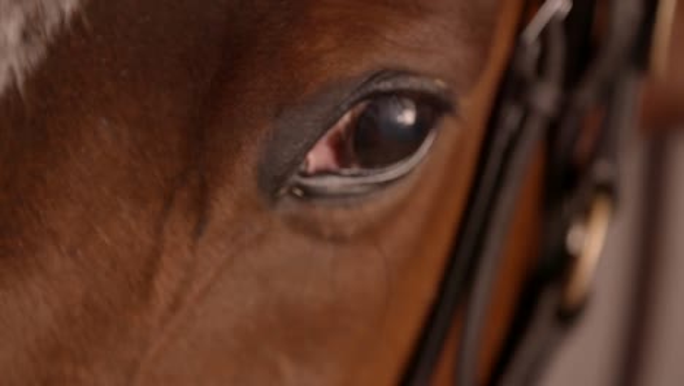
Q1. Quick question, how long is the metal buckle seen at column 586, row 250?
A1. Looks like 4.2 cm.

